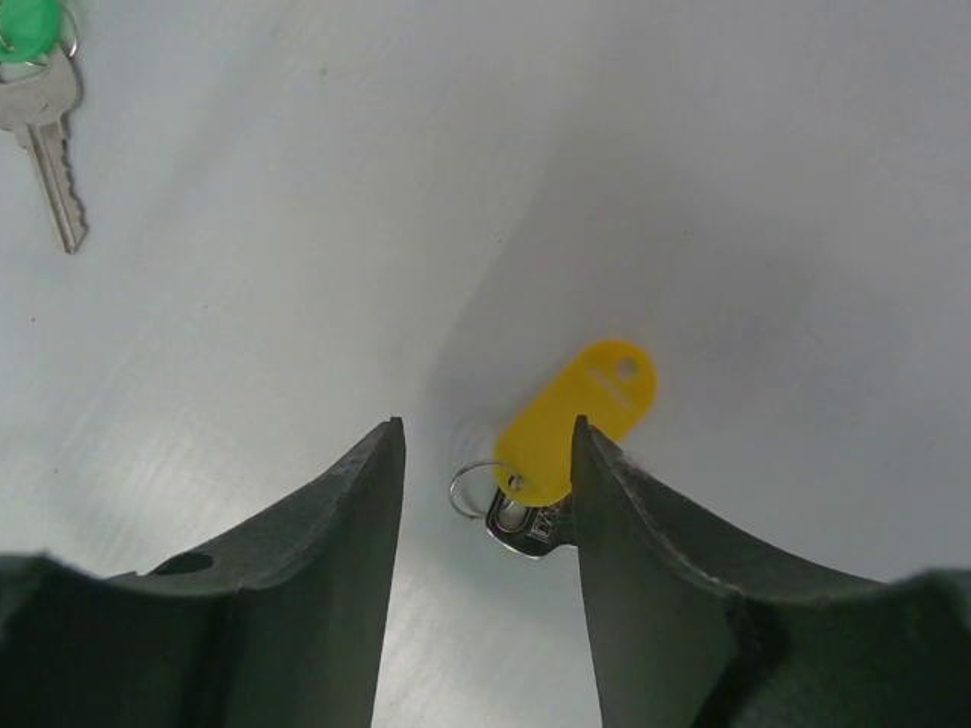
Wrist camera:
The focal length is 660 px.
Question: Which way must the camera pan, left or right, for the green key tag located at <6, 34> to leave the frame without ever passing the middle?
Answer: Right.

Question: If the image is revealed gradually from the bottom up, which of the yellow key tag located at <601, 387> or the green key tag located at <6, 34> appears first?
Answer: The yellow key tag.

Question: If you numbered the yellow key tag located at <601, 387> and the green key tag located at <6, 34> from right to left, which would get number 1: the yellow key tag located at <601, 387> or the green key tag located at <6, 34>?
Answer: The yellow key tag.

Question: Measuring in pixels up from the bottom edge of the photo, is the green key tag located at <6, 34> at a lesser height than the yellow key tag located at <601, 387>?
Answer: No.

